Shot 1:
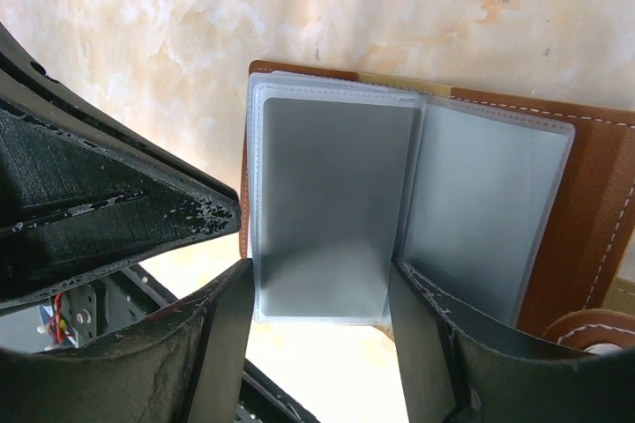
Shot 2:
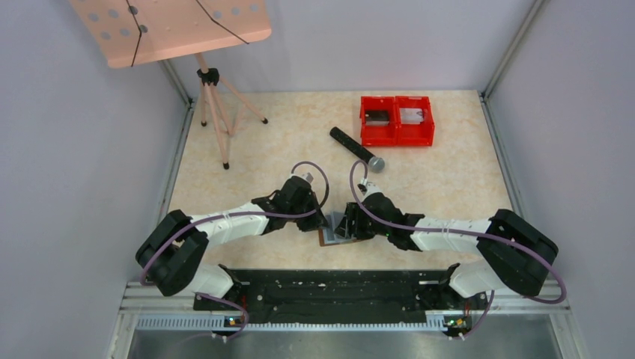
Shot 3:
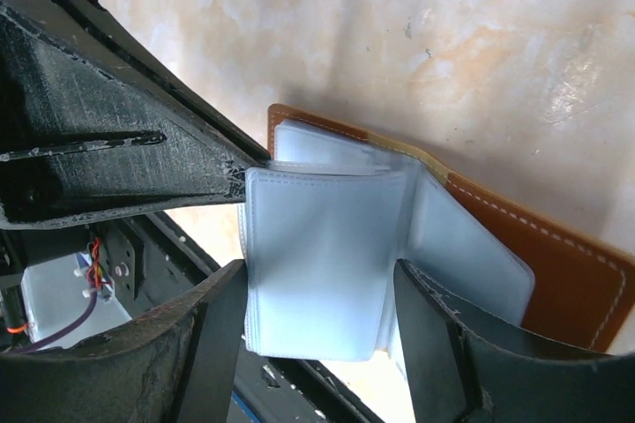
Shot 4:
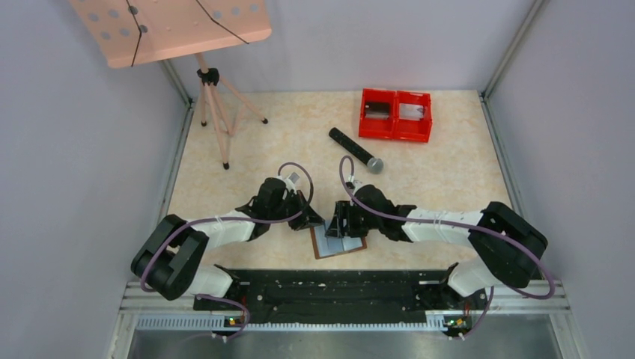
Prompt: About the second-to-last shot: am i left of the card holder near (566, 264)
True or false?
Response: True

